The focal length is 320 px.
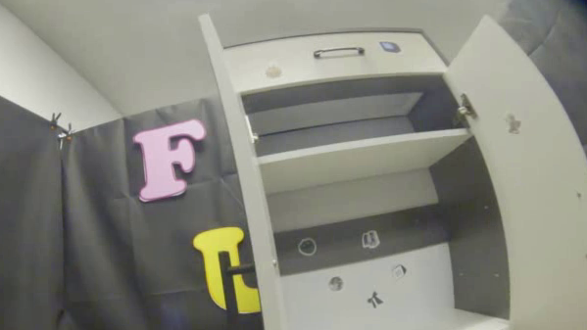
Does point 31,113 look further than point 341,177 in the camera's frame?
Yes

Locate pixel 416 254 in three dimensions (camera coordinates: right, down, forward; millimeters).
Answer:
(356, 249, 793)

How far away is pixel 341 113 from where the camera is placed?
84.2cm

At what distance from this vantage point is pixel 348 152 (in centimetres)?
61.4

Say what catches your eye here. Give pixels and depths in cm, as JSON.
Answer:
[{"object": "tall pale-grey double-door shoe cabinet", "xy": [359, 203], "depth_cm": 84.2}]

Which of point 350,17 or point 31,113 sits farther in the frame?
point 350,17

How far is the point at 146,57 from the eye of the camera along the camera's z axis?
2.260 m

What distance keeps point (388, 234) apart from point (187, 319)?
0.721 metres

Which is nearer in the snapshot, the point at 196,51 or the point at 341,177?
the point at 341,177

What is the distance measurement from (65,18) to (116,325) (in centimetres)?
219.9

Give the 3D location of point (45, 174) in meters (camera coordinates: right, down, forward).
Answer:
(-0.934, -0.002, 0.929)

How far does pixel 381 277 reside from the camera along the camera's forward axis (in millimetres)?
777

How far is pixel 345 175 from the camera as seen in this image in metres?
0.789

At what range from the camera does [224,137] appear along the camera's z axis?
1202 millimetres

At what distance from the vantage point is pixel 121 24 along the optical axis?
6.028 feet

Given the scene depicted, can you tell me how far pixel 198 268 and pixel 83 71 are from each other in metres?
2.281

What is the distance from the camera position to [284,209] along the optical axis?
0.829 metres

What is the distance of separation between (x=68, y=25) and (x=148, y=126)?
140.6 centimetres
